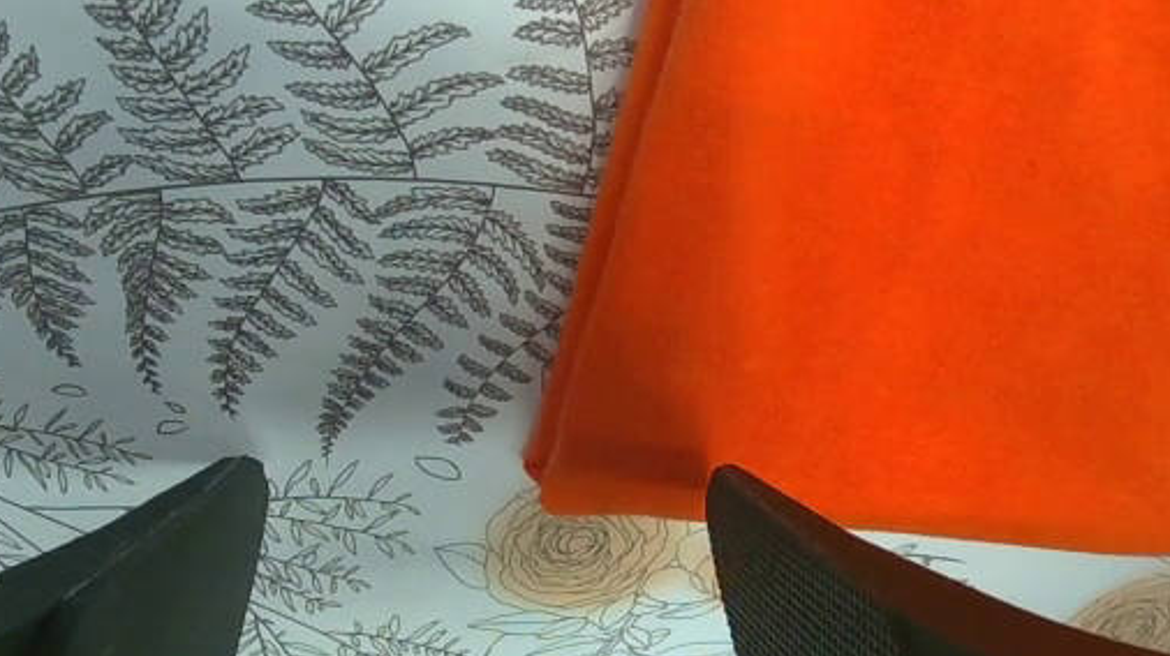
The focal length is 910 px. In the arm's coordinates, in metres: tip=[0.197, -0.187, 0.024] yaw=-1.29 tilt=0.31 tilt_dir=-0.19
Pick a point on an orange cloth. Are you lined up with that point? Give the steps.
Orange cloth: at (912, 269)
Where the gripper would land: (468, 437)
Offset right in the picture ≈ 0.071 m
Offset up in the picture ≈ 0.032 m
Picture right, in the arm's axes = (cos(yaw), sin(yaw)) = (cos(-1.29), sin(-1.29)) = (0.277, -0.961)
Picture up, in the arm's axes = (-sin(yaw), cos(yaw)) = (0.961, 0.277)
Move = offset right * picture right + offset up * picture up = 0.071 * (0.277, -0.961) + 0.032 * (0.961, 0.277) = (0.050, -0.059) m
Target = tip + move = (0.197, -0.187) + (0.050, -0.059) = (0.247, -0.246) m
Distance to move = sqrt(0.050^2 + (-0.059)^2) = 0.077 m
Lined up (within 0.02 m)? 0.077 >= 0.02, so no
